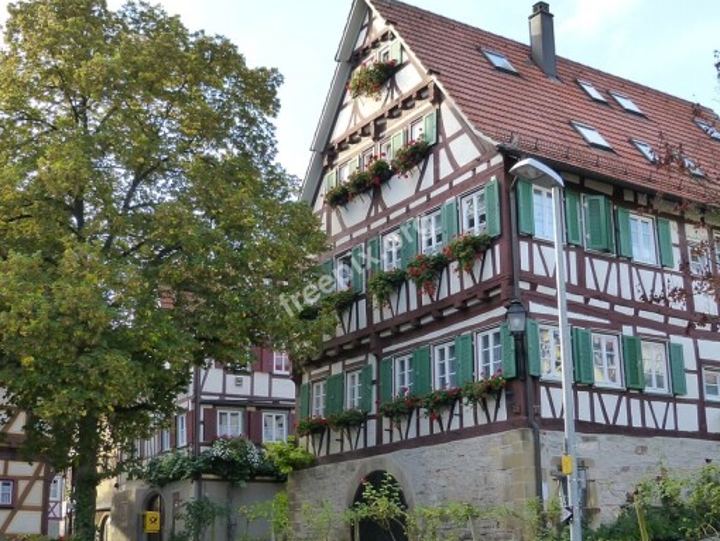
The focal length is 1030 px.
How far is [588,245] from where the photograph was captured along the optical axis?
2179 centimetres

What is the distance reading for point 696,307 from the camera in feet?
76.6

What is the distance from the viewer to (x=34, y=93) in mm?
20122

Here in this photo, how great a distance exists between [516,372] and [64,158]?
9.16 m

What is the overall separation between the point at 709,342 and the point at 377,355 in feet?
25.0

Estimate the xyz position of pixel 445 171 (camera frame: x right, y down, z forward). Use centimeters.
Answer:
(190, -219, 2305)

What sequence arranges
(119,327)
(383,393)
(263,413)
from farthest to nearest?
(263,413) > (383,393) > (119,327)

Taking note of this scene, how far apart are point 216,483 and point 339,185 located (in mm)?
12385

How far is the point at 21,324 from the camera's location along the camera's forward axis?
16933 millimetres

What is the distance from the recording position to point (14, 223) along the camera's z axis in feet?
64.3

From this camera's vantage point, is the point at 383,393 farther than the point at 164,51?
Yes

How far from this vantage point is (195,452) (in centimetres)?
3335

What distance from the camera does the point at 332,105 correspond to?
27.3 m

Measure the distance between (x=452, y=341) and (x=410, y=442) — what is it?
8.21 feet

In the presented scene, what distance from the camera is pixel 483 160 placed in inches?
860

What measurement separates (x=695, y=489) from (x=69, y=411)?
10855mm

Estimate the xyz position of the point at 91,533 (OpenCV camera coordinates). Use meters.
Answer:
(-5.38, 5.26, 20.71)

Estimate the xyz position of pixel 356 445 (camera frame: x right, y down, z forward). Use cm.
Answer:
(-8, 417, 2454)

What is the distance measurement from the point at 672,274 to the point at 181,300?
10877 millimetres

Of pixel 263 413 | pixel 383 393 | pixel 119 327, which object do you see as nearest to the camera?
pixel 119 327

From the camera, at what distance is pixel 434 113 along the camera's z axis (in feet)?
77.3

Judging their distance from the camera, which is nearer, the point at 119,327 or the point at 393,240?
the point at 119,327
